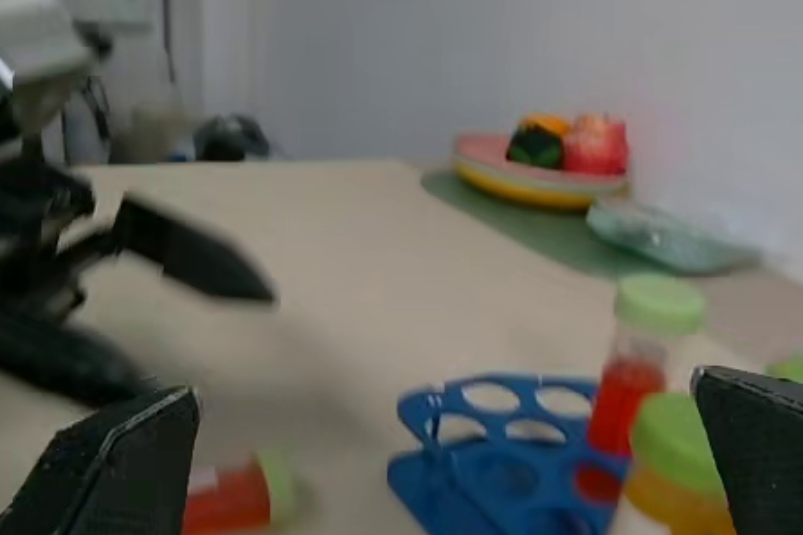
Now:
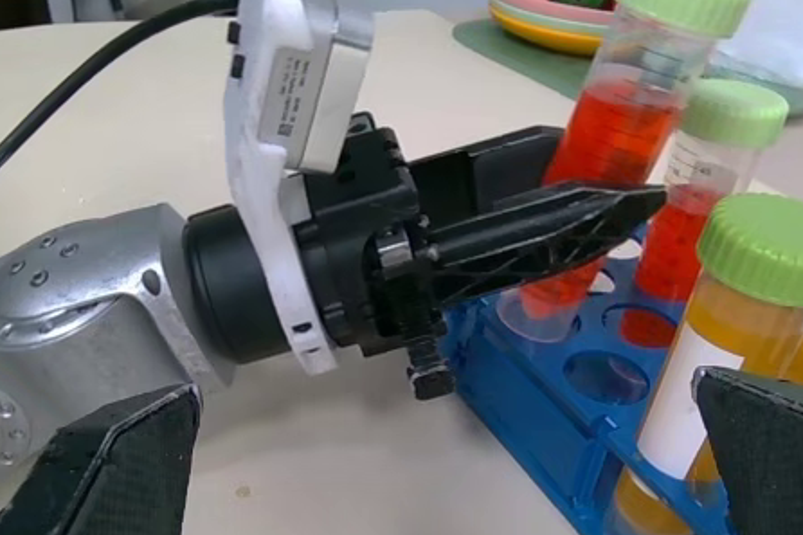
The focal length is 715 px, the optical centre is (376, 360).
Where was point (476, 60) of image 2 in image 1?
[442, 209]
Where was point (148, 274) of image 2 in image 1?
hidden
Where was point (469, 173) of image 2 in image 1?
moved
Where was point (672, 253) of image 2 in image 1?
[614, 419]
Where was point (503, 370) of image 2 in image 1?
[469, 519]
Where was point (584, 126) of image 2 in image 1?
moved
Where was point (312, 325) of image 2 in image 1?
moved
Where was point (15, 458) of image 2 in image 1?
out of view
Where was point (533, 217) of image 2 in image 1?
moved
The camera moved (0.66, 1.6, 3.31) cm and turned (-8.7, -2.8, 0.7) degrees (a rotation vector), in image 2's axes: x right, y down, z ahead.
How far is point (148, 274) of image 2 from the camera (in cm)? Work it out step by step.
In image 1: hidden, so can't triangulate
Depth ≈ 18.7 cm
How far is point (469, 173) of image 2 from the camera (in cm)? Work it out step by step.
In image 1: it moved, so can't triangulate
Depth ≈ 23.3 cm
